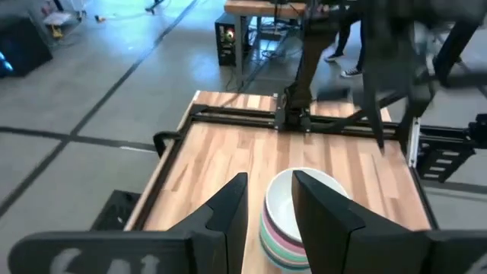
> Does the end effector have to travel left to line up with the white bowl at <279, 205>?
no
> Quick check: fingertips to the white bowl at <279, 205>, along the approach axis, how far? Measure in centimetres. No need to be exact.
The white bowl at <279, 205> is 27 centimetres ahead.
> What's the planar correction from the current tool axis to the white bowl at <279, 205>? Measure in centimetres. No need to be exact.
Go 5 centimetres to the right and 20 centimetres down.
